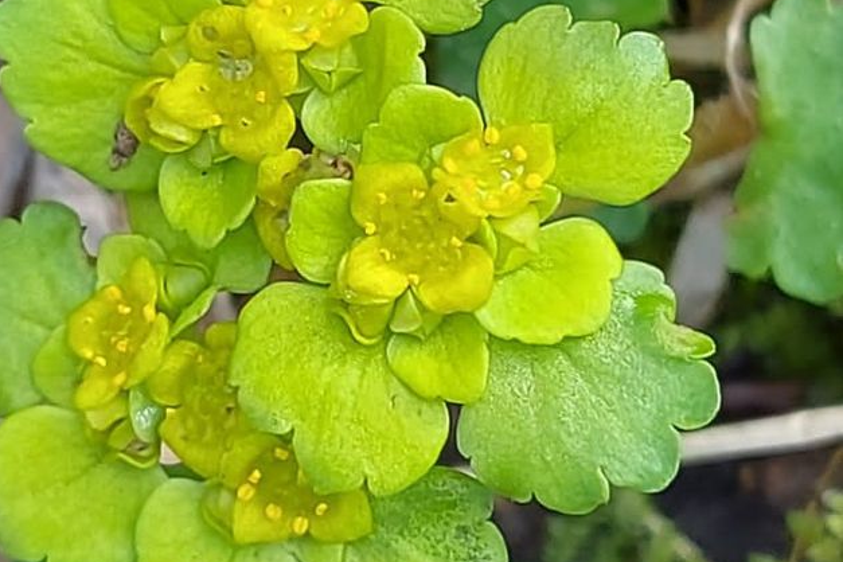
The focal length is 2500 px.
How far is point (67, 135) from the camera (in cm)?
10.3
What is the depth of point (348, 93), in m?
0.099
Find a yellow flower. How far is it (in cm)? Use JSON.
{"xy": [219, 93], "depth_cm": 9.9}
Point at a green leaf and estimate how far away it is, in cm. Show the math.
Position in the image: (593, 405)
Edge pixels: (480, 477), (703, 335)
Size in the image = √((703 − 480)² + (477 − 335)²) = 264 px
Real size ≈ 1.0 cm
Distance from the camera = focal length × real size ÷ size in the image = 2500 × 1.0 ÷ 264 = 9.5 cm
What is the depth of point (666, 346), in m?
0.098
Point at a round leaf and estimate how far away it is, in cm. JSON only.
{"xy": [796, 149], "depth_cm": 11.1}
